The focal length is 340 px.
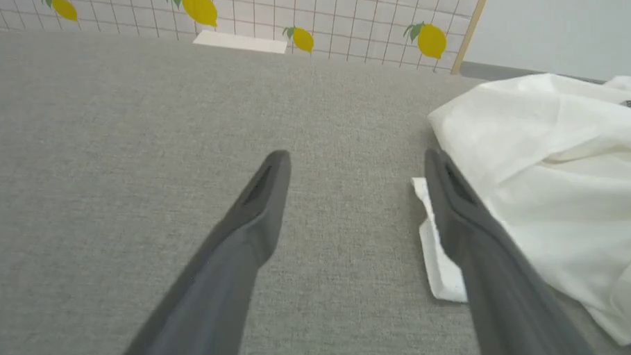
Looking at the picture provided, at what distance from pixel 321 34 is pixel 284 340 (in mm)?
809

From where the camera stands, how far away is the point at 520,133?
0.667 ft

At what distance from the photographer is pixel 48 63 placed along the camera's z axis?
321 millimetres

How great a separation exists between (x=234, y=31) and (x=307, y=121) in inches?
27.22

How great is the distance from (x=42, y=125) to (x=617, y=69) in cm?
149.5

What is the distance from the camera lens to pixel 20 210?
8.07 inches

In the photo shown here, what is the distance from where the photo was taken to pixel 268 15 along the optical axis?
2.686 ft

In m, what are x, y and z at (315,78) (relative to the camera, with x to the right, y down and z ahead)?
(0.000, -0.100, 0.337)

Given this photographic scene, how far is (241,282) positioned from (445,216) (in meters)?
0.054

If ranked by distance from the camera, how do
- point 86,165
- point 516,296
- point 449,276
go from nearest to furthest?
point 516,296 → point 449,276 → point 86,165

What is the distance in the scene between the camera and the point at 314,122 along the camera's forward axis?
28.3cm

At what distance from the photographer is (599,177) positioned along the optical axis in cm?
17.3

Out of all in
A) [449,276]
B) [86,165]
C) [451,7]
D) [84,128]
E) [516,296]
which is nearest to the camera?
[516,296]

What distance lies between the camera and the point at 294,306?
180mm

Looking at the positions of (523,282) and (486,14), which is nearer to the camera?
(523,282)

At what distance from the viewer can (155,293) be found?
0.179 metres

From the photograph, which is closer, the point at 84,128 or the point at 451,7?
the point at 84,128

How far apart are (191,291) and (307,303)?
119 mm

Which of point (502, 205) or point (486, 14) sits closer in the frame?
point (502, 205)

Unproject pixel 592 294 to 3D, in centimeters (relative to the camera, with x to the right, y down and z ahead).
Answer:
(16.1, 6.9, 19.0)

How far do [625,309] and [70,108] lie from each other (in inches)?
15.47

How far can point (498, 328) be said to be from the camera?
6.4cm

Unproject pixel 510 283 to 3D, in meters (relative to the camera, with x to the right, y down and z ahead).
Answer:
(0.039, 0.021, 0.067)
